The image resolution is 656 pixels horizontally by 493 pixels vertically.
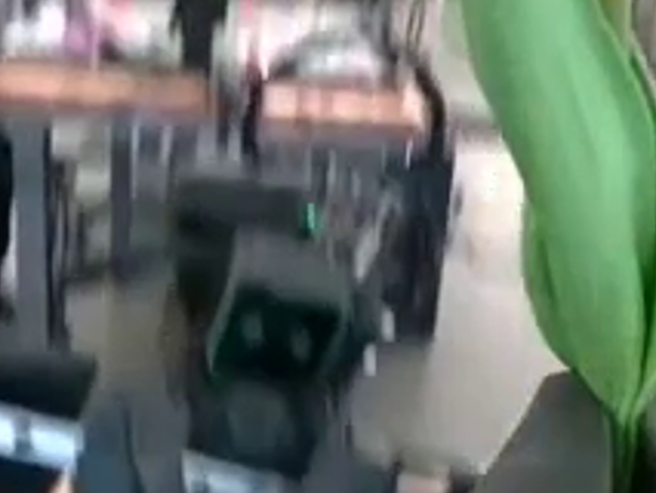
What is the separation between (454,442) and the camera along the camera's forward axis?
226.5 cm

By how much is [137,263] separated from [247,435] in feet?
7.76

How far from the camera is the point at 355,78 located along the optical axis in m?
2.08

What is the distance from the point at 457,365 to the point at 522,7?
100.21 inches

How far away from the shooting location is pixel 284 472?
34.4cm

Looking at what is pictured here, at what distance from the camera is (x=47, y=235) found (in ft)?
6.04

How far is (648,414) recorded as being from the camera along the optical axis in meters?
0.09

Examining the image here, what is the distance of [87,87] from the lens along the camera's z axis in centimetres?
181.1

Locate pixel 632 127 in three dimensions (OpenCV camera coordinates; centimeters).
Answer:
(2.9, -1.1, 9.0)

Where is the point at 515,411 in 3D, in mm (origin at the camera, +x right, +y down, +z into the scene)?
(464, 403, 2393)

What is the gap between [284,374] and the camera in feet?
1.18

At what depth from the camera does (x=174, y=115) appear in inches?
69.90

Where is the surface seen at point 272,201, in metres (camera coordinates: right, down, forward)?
(-0.020, -0.018, 0.414)

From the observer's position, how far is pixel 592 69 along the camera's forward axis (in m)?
0.09
